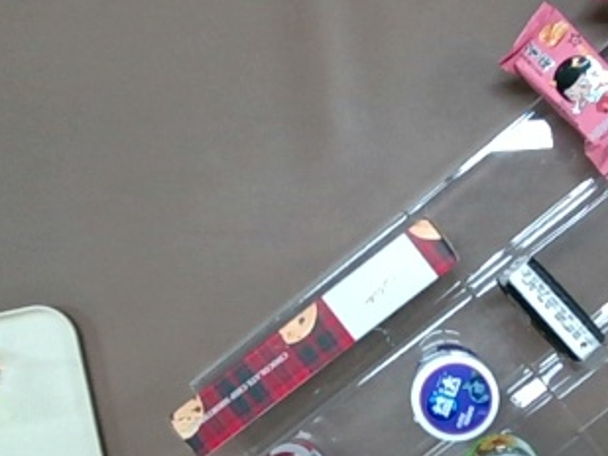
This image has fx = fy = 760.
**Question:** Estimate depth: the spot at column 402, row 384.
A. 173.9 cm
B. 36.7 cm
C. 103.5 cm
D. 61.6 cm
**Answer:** D

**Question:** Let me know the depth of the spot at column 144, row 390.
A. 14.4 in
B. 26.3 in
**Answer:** B

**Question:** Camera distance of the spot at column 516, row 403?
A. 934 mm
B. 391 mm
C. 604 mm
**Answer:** C

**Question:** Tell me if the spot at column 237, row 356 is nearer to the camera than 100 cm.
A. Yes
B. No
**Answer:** A

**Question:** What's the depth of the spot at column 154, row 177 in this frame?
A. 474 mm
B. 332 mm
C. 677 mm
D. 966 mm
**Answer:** C

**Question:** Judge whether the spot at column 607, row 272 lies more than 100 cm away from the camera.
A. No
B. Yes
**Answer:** A

